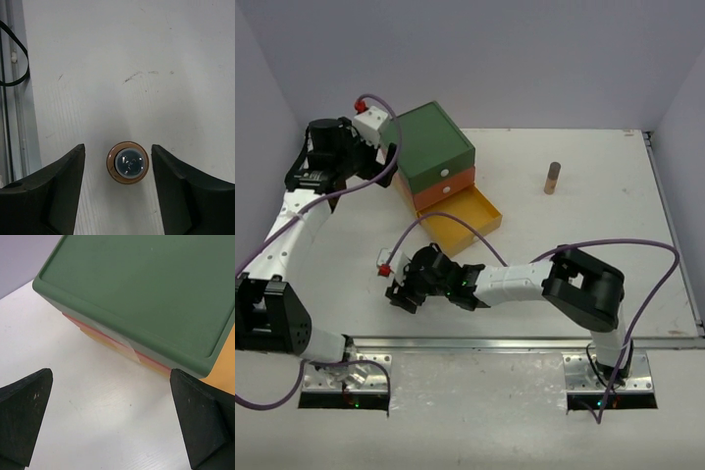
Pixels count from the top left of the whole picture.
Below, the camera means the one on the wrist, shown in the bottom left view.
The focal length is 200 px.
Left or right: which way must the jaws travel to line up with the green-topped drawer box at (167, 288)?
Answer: Right, as far as I can tell.
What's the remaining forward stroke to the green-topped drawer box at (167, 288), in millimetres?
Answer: The green-topped drawer box at (167, 288) is 86 millimetres ahead.
